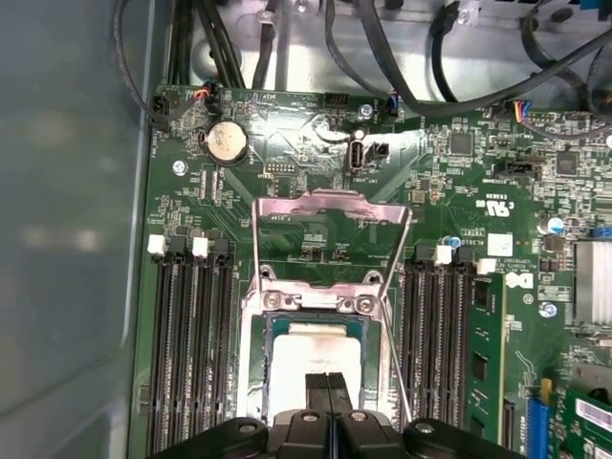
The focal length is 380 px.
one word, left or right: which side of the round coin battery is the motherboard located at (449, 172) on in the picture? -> right
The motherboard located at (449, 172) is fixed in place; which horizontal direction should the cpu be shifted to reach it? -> right
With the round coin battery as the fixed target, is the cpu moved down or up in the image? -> up
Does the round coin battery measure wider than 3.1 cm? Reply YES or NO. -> NO
